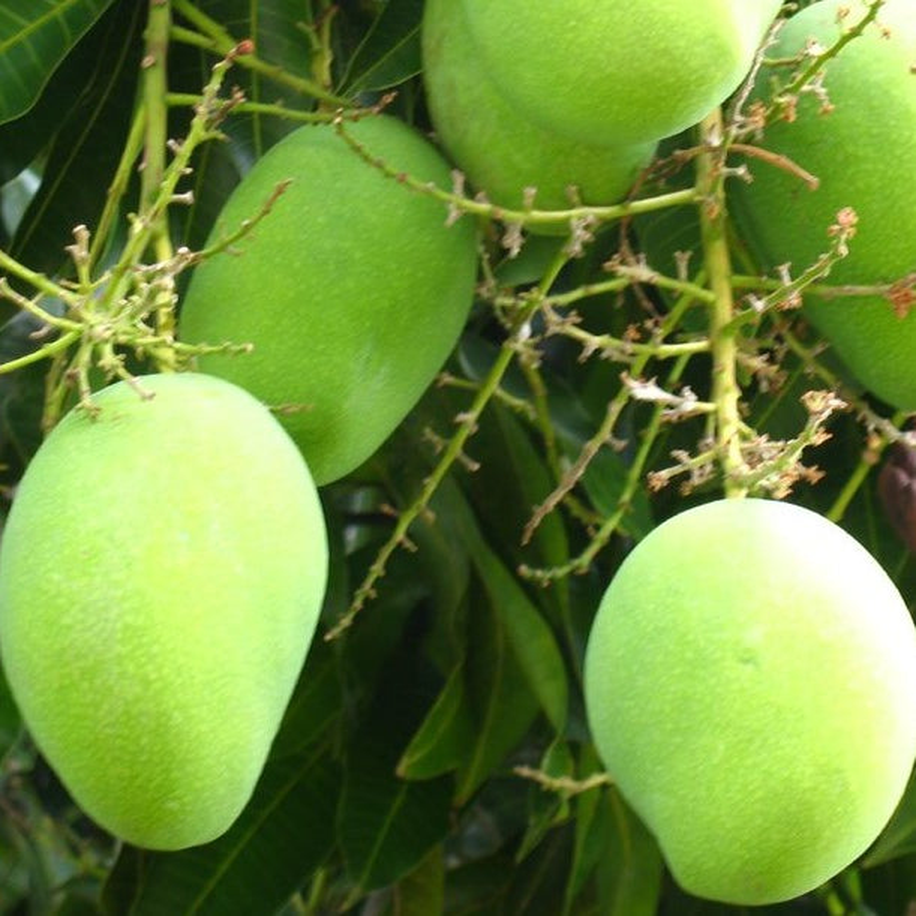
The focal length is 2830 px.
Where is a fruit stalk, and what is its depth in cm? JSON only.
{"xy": [721, 306], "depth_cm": 84.3}
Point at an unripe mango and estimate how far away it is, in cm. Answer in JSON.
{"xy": [336, 287], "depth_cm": 84.5}
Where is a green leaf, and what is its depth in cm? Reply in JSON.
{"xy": [377, 786], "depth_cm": 106.0}
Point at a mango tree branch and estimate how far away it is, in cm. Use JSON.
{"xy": [450, 449], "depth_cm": 88.5}
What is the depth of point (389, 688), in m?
1.11
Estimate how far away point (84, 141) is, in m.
0.99
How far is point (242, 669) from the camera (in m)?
0.74
